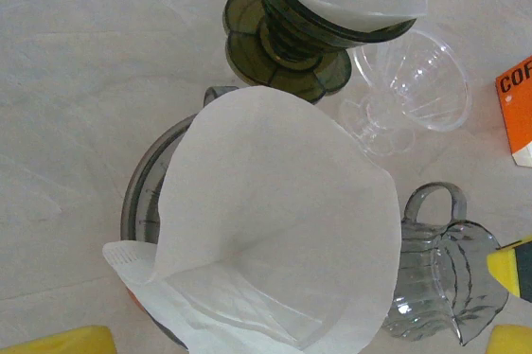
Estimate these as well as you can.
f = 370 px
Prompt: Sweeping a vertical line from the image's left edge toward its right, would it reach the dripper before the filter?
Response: yes

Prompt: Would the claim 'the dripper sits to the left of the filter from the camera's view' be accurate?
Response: yes

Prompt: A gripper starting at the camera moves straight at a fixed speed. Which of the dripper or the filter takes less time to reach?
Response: the dripper

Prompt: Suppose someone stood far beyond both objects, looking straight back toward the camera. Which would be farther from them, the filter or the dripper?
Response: the dripper

